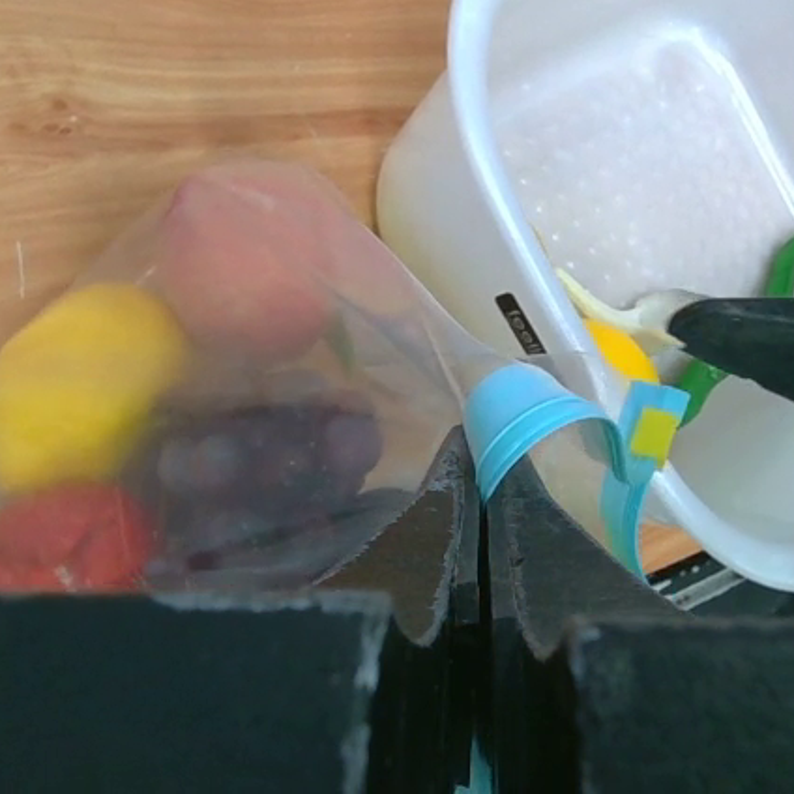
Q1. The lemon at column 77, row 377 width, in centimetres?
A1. I'd estimate 5.6 centimetres.

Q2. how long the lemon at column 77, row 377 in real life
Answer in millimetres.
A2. About 83 millimetres.

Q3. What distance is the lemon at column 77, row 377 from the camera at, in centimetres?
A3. Close to 28.0 centimetres.

